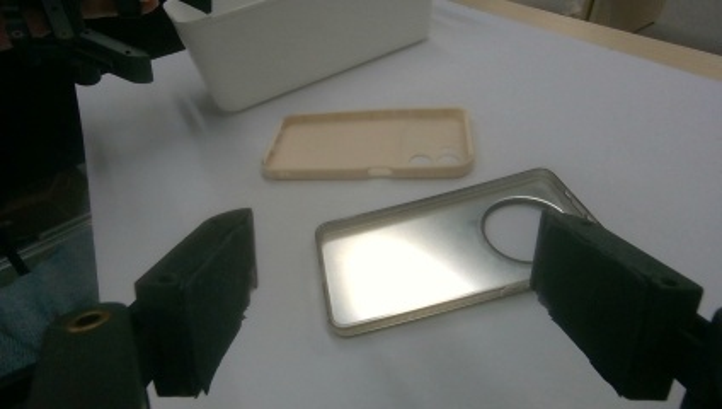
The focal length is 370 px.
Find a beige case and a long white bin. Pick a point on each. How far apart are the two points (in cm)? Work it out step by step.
Beige case: pixel (366, 145), depth ≈ 31.5 cm
Long white bin: pixel (298, 43), depth ≈ 36.5 cm
Difference across the image ≈ 12.8 cm
Depth difference = 36.5 - 31.5 = 5.0 cm
Straight-line distance = sqrt(difference across the image^2 + depth difference^2) = sqrt(12.8^2 + 5.0^2) = 13.7 cm
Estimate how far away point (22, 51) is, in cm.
23.4
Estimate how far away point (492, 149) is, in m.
0.29
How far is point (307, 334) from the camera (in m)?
0.20
